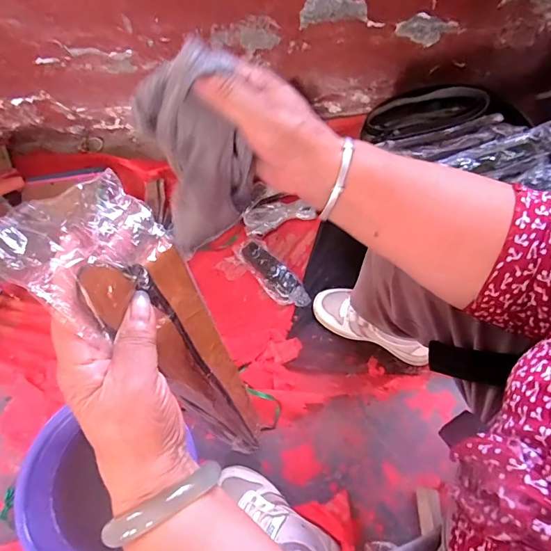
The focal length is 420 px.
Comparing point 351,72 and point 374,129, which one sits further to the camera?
point 351,72

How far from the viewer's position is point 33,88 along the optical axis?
1002 mm

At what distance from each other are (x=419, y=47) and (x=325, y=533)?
3.214ft

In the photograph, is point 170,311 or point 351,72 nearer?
point 170,311

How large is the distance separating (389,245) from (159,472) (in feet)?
0.76

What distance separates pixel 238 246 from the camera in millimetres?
943

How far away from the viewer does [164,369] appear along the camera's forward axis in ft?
0.93

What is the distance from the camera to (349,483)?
29.04 inches

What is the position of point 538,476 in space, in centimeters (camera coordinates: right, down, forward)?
(14.1, 10.8, 22.5)

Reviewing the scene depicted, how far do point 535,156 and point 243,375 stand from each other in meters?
0.66

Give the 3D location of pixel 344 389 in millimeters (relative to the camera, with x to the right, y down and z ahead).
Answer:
(132, 218, 803)

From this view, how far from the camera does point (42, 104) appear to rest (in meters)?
1.05

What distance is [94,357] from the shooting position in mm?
239

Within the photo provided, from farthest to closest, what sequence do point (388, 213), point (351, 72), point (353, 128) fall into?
point (353, 128)
point (351, 72)
point (388, 213)

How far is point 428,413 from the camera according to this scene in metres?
0.77

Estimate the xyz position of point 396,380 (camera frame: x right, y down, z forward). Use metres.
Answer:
(0.231, 0.201, 0.801)

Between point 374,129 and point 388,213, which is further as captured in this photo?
point 374,129

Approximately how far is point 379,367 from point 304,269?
252 millimetres

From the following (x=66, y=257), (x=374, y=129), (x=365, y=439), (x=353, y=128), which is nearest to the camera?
(x=66, y=257)

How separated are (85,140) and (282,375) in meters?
0.85

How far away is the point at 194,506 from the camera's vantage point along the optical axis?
243 mm

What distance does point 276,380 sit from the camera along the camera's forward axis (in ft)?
2.64

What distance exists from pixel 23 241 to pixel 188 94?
5.43 inches
